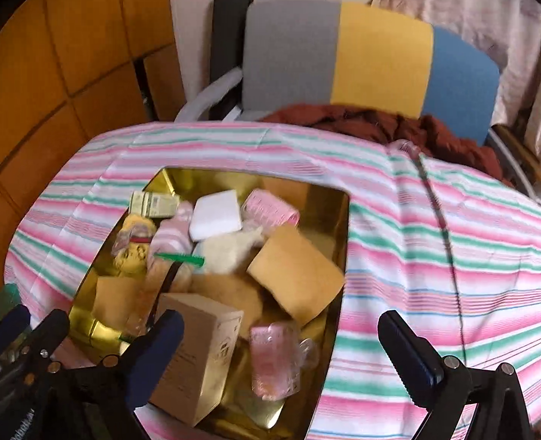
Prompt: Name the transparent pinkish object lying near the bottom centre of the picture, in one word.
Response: Bottle

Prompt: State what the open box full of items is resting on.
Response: A striped cloth

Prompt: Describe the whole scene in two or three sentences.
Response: An open box filled with small packages, bottles and cartons sits on a striped pink, white, teal and purple cloth. Dark gripper fingers show at the lower left and lower right edges. Behind the box are a dark reddish cloth and panels in brown, grey, yellow and blue.

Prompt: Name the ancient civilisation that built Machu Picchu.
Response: The Inca

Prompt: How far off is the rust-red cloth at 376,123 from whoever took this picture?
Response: About 59.2 cm.

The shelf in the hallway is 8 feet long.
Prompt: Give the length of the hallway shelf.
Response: 8 feet

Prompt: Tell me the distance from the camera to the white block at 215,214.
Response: 26.0 cm or so.

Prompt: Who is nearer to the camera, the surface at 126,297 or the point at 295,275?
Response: The nearer one is the point at 295,275.

